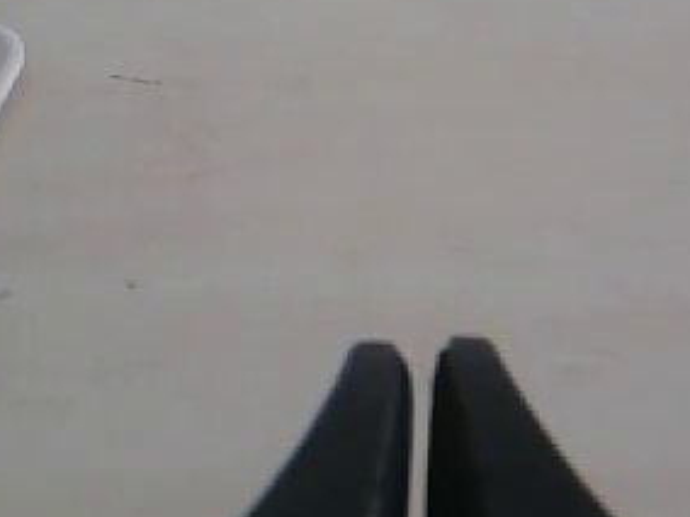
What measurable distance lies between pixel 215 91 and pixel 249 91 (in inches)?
0.53

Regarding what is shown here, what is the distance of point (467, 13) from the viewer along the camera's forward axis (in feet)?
1.65

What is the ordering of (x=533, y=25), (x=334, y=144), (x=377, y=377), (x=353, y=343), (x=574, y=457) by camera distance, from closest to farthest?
1. (x=377, y=377)
2. (x=574, y=457)
3. (x=353, y=343)
4. (x=334, y=144)
5. (x=533, y=25)

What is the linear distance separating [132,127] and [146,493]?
6.74 inches

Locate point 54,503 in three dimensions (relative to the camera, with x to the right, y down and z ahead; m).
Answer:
(-0.075, 0.063, 0.333)

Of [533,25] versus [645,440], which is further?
[533,25]

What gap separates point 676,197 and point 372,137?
4.43 inches

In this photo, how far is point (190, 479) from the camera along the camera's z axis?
33.4 centimetres

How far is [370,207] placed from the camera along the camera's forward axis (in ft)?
1.35

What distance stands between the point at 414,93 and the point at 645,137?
91 millimetres

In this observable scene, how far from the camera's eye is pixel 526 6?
0.50m

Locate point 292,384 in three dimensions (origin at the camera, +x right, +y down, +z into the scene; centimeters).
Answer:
(-1.5, 3.6, 35.5)

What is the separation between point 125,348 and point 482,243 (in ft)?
0.38

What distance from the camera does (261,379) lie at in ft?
1.17

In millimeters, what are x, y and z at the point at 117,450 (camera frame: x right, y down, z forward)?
(-62, 52, 344)

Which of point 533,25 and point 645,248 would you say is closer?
point 645,248

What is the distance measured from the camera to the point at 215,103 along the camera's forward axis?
1.527ft

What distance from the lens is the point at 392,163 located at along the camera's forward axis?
1.403 ft

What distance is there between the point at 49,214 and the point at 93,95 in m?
0.07

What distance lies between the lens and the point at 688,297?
1.201 feet

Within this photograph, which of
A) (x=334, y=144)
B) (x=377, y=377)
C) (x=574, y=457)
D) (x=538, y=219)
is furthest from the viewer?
(x=334, y=144)

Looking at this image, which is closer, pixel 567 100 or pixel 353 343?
pixel 353 343

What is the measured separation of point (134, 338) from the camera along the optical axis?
37.5 centimetres
